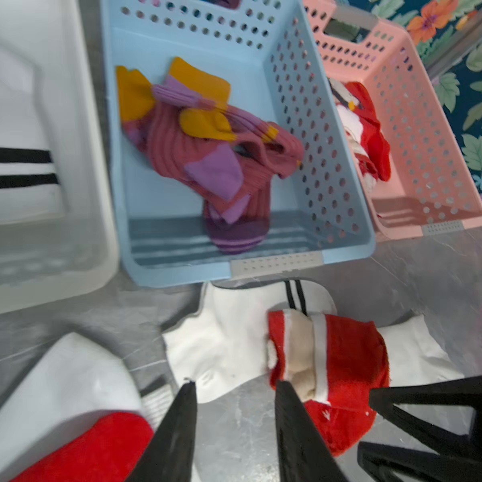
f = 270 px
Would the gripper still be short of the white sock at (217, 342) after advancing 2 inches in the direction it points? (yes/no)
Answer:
yes
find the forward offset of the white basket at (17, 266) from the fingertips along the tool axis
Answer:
4.3 inches
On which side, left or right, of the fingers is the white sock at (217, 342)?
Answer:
left
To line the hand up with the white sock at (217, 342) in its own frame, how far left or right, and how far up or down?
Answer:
left: 0.8 inches, then down: 3.7 inches
